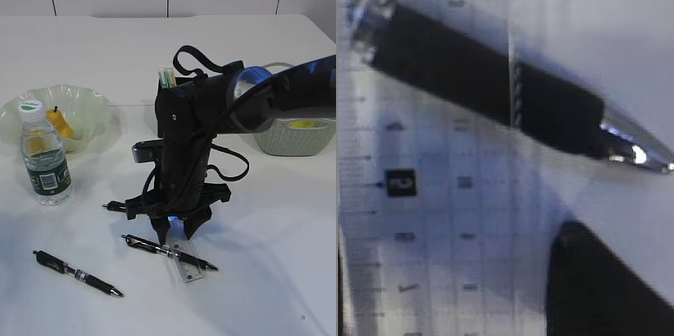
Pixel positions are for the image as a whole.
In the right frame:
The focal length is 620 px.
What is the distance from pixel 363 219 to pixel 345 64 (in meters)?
0.027

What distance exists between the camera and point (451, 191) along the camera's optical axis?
10.5cm

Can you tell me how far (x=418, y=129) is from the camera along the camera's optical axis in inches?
3.95

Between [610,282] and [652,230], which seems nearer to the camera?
[610,282]

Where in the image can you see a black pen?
(471, 71)

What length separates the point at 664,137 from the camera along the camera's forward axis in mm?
114

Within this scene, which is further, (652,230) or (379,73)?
(652,230)

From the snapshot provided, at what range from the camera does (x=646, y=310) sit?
90 millimetres

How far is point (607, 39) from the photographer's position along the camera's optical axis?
0.350 feet

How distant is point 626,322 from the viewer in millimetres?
87

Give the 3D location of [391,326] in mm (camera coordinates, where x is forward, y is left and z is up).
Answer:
(114, 21, -28)

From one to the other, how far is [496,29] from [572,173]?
0.032 m

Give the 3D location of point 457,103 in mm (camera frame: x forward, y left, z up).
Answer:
(99, 8, 10)

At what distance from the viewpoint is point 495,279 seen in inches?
4.45

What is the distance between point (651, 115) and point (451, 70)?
3.8cm

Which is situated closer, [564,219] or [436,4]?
[436,4]

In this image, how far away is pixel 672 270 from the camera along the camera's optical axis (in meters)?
0.125
